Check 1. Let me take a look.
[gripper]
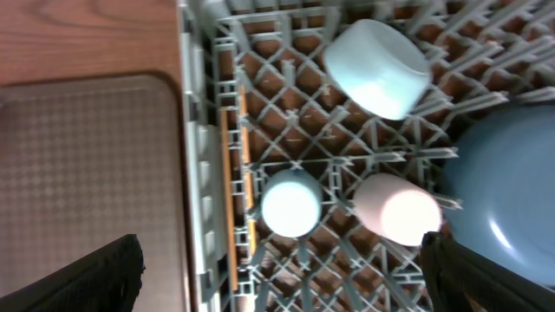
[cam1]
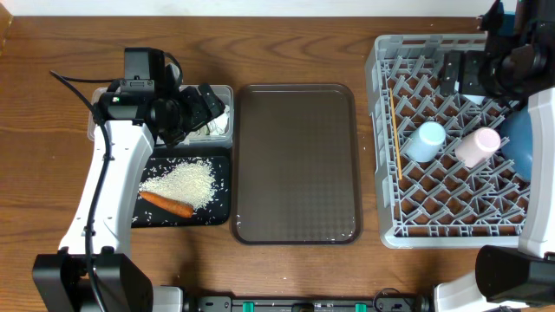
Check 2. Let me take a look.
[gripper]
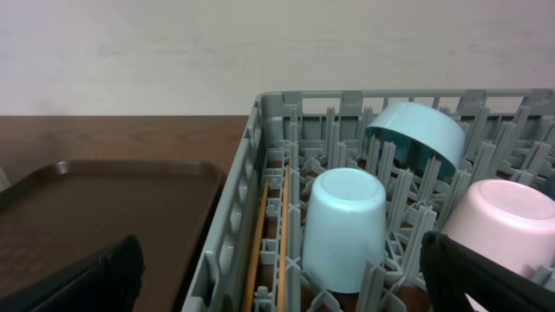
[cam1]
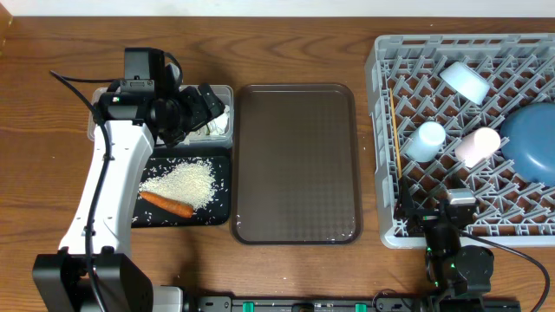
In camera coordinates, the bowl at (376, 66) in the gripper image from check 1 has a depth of 10.3 inches.
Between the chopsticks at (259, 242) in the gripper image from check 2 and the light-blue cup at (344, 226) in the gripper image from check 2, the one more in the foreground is the light-blue cup.
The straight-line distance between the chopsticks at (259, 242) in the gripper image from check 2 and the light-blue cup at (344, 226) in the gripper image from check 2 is 4.5 inches.
